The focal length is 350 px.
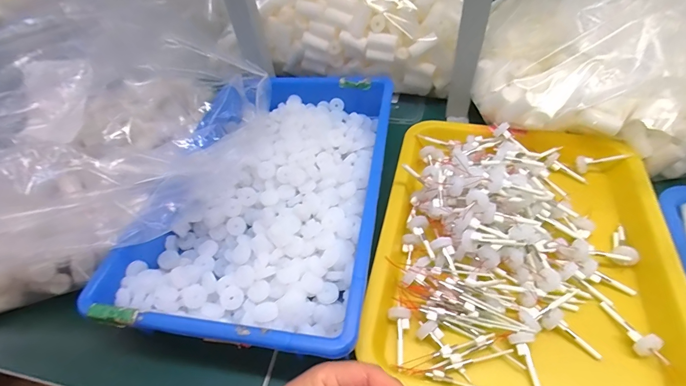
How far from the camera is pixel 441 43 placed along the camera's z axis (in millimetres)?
472

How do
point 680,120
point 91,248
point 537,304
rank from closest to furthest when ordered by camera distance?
1. point 537,304
2. point 91,248
3. point 680,120

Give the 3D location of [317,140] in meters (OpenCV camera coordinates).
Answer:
(-0.032, -0.064, 0.434)

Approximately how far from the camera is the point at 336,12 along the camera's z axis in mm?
481

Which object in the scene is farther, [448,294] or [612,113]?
[612,113]

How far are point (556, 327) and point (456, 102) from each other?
310 millimetres

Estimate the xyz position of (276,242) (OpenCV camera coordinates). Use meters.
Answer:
(-0.067, 0.050, 0.356)

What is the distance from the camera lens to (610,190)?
38.9cm

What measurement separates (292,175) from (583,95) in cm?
33.5

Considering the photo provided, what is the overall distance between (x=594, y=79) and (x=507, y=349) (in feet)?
0.981

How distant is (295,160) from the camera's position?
0.419 m

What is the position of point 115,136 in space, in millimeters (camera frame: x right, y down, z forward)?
(-241, -60, 372)

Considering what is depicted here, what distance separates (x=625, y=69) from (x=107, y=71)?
564mm

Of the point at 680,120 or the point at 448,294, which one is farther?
the point at 680,120

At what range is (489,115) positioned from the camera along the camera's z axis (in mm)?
455

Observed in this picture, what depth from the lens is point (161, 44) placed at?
1.328 ft

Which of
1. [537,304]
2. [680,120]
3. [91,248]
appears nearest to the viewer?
[537,304]

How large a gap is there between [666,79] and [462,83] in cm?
20.3

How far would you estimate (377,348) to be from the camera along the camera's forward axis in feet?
1.020

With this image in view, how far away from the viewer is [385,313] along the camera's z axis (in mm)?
325

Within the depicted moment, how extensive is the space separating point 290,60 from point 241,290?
0.366m

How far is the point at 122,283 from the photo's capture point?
0.331 m
